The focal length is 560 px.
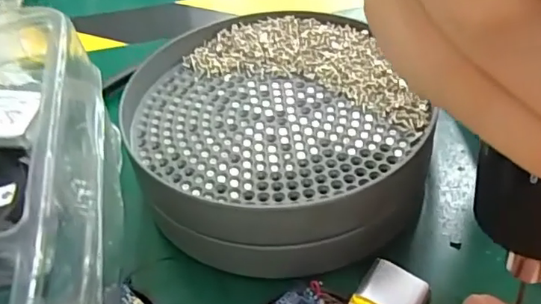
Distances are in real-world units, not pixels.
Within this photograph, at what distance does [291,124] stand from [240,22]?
0.208 ft

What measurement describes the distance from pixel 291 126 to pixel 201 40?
0.213 ft

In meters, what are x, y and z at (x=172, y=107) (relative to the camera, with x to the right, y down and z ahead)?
(-0.038, -0.017, 0.225)

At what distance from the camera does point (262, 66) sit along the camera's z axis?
238 mm

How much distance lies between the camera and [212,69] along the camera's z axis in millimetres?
239

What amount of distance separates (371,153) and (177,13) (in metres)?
0.187

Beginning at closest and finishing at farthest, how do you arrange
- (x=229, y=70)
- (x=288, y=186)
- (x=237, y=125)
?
(x=288, y=186) → (x=237, y=125) → (x=229, y=70)

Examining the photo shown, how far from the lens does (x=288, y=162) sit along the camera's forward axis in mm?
197

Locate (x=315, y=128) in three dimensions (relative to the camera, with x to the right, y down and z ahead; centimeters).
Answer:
(1.7, -0.9, 21.0)

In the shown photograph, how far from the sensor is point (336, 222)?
174 mm

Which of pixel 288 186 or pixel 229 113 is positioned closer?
pixel 288 186

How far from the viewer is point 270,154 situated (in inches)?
7.92

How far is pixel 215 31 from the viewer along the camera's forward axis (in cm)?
24.9

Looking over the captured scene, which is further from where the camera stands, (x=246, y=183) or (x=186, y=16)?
(x=186, y=16)

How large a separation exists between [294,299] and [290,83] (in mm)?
91

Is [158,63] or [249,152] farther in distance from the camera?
[158,63]

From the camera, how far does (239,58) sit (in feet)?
0.790

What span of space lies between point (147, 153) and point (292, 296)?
0.074 meters

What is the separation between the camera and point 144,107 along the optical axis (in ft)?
0.741

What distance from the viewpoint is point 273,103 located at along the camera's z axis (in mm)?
222

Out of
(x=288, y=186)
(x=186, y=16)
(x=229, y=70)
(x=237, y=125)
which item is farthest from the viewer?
(x=186, y=16)

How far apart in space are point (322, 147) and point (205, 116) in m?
0.049

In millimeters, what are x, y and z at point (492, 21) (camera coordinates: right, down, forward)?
(35, -20, 88)
